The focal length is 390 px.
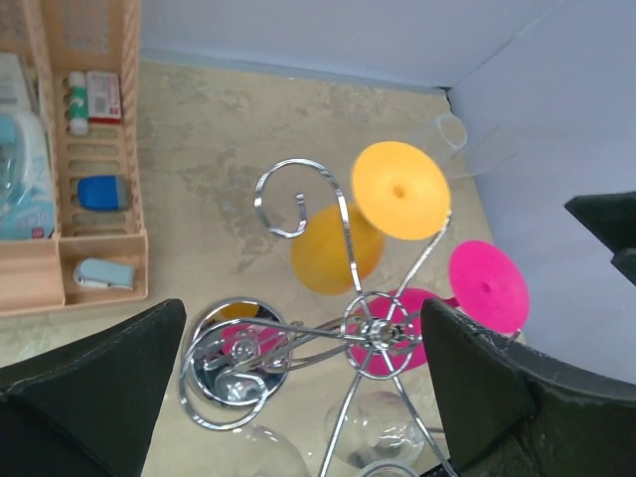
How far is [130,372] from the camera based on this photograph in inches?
4.13

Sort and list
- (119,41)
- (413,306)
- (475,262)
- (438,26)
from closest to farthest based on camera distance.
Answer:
(475,262)
(413,306)
(119,41)
(438,26)

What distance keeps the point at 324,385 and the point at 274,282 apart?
0.550ft

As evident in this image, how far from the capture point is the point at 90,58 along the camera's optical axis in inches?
19.35

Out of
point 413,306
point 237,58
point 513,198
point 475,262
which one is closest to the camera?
point 475,262

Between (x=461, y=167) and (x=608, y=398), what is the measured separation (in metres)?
0.645

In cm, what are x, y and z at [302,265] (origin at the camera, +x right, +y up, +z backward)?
(-2.0, -2.3, -37.6)

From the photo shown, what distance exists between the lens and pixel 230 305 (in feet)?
1.710

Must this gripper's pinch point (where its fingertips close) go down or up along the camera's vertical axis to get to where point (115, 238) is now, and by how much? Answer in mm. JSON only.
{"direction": "up", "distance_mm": 29}

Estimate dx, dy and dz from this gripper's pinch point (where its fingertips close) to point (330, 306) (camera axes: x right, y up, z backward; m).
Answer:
(0.020, -0.077, -0.460)

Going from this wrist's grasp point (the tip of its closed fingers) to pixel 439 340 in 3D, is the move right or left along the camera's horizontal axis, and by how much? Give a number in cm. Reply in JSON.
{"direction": "right", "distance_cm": 4.6}

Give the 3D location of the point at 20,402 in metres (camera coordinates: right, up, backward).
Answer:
(-0.053, -0.028, -0.067)

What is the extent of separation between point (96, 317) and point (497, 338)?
0.477 meters

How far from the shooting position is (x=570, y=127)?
73.0 centimetres

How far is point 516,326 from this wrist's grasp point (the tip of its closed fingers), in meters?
0.203

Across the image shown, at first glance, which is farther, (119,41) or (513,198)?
(513,198)

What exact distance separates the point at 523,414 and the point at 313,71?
74.8 cm

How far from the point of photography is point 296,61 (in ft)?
2.327

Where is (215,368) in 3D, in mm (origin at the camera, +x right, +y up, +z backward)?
(-136, -159, -485)

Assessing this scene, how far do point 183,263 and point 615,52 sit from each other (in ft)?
2.600

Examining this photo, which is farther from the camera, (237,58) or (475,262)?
(237,58)

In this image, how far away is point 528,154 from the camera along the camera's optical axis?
806 mm

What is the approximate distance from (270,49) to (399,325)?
59.0cm

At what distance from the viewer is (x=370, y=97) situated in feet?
2.567

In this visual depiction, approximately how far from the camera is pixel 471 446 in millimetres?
99

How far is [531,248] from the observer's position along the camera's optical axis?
821 mm

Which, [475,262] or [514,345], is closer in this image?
[514,345]
